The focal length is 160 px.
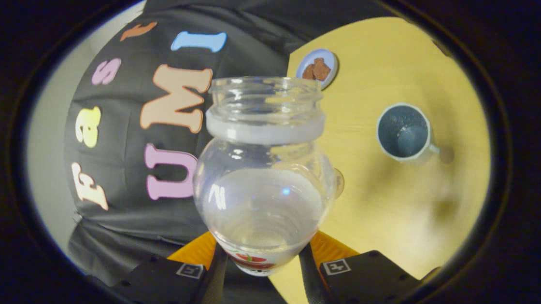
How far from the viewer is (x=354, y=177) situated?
304 mm

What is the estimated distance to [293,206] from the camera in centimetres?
6.3

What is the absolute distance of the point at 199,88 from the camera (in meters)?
0.603

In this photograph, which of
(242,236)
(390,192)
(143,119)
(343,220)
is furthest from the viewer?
(143,119)

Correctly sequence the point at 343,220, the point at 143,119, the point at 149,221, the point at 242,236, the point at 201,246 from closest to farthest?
the point at 242,236 → the point at 201,246 → the point at 343,220 → the point at 143,119 → the point at 149,221

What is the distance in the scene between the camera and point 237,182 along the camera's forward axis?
0.063 metres

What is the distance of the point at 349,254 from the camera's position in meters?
0.073

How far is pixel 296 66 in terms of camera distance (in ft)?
1.944

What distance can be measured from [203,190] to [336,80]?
0.467m

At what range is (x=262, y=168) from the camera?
0.063m

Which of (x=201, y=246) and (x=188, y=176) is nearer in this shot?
(x=201, y=246)

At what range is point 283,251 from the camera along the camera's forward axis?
0.218ft

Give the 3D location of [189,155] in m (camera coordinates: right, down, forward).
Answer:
(-0.361, 0.010, 0.641)

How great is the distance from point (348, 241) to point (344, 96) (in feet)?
1.310

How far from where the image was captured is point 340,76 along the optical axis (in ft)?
1.211

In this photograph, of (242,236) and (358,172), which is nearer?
(242,236)

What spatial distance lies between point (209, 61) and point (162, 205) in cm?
85.0

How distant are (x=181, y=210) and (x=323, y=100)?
2.730ft

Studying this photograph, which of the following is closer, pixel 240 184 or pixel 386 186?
pixel 240 184

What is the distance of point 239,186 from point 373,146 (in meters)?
0.310

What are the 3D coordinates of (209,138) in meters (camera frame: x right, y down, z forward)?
(-0.268, -0.073, 0.661)

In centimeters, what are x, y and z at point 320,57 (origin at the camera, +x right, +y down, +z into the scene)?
(16.5, -35.9, 41.3)

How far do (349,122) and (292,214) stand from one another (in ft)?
1.145
